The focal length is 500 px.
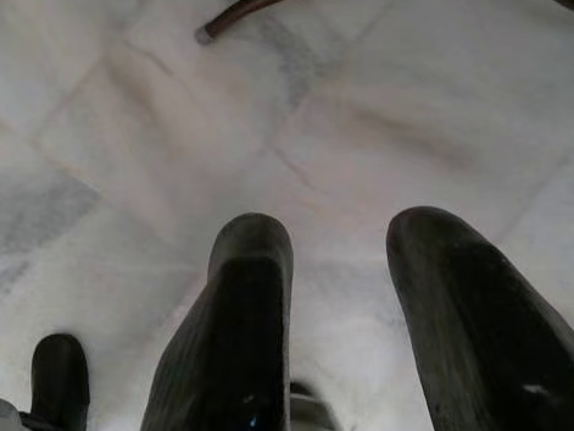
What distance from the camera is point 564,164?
665 millimetres

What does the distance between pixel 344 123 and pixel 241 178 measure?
0.523 feet

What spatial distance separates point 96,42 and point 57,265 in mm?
324

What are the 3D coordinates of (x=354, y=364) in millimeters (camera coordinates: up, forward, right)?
(-189, 625, 85)

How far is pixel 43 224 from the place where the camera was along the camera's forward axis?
65.7cm

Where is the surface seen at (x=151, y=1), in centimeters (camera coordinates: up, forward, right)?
(31.2, 70.6, -19.8)

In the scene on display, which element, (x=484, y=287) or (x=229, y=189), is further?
(x=229, y=189)

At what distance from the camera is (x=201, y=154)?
667 millimetres

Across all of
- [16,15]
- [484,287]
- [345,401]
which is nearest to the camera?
[484,287]

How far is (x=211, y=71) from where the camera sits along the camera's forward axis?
2.252 ft

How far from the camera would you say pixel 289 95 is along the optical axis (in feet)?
2.230

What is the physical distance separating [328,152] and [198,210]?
7.61 inches

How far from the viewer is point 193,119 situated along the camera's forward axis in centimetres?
67.6

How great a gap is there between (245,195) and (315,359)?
231mm

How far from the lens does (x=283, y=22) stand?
0.695m

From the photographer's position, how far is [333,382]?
0.620 meters

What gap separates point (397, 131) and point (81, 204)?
0.444 meters

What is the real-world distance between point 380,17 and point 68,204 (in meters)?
0.509

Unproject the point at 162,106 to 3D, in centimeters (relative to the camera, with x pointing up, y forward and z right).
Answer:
(15.2, 67.9, -17.4)

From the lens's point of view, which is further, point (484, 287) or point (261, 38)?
point (261, 38)

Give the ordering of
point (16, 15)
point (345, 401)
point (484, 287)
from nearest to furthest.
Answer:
point (484, 287) → point (345, 401) → point (16, 15)

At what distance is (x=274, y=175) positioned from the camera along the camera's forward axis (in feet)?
2.175
